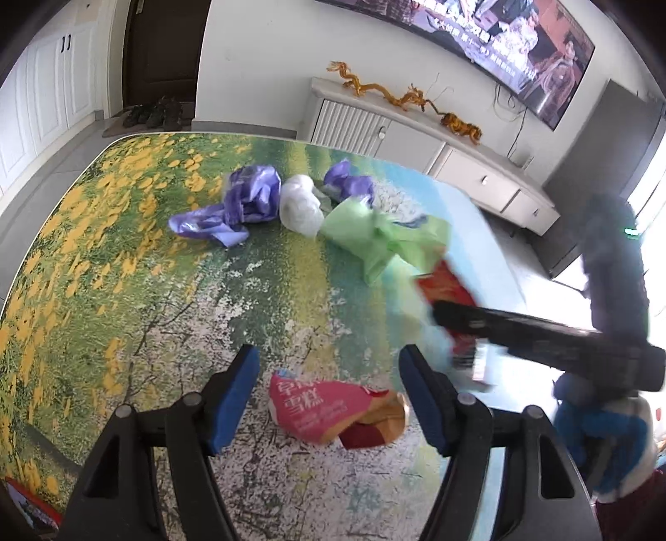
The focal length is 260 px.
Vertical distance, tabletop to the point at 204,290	0.0 cm
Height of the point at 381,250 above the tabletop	2.1 cm
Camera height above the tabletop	15.1 cm
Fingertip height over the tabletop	2.9 cm
